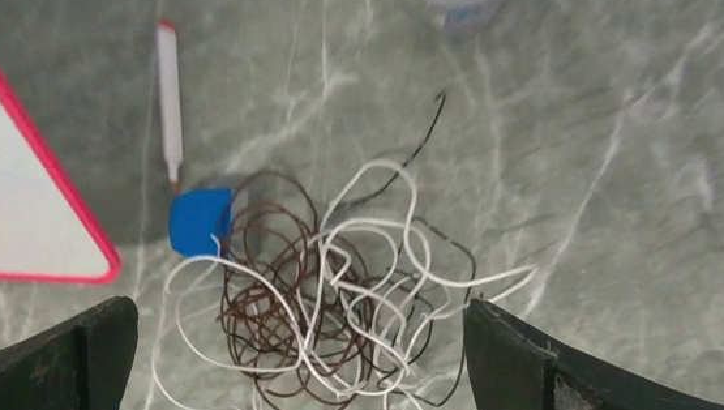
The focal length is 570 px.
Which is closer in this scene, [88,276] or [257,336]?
[88,276]

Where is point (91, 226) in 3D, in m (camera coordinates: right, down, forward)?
(-0.141, 0.011, 0.285)

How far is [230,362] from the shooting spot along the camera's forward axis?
347 mm

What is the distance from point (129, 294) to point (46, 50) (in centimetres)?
18.3

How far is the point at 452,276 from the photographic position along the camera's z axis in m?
0.337

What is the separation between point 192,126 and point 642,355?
11.91 inches

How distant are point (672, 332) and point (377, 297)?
164 millimetres

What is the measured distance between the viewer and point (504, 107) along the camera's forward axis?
0.344 m

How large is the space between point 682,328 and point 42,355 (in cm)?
32.6

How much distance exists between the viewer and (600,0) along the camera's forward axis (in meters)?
0.344

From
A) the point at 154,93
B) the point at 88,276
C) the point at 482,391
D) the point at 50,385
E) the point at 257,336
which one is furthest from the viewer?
the point at 154,93

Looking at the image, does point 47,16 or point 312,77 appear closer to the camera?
point 312,77

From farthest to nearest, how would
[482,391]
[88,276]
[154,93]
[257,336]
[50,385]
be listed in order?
[154,93] > [257,336] > [88,276] > [482,391] > [50,385]

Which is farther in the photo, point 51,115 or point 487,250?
point 51,115

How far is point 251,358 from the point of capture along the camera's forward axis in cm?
34.6

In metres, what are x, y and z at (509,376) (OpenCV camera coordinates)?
(0.029, 0.034, 0.111)

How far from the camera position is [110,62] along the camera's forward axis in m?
0.379

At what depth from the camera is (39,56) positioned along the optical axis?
0.386m

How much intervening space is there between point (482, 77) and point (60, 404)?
30.0 centimetres

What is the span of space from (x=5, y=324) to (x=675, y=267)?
425 mm

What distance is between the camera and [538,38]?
13.61 inches

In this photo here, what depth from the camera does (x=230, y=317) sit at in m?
0.350

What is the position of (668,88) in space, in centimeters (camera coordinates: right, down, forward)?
(17.1, -6.5, 33.4)
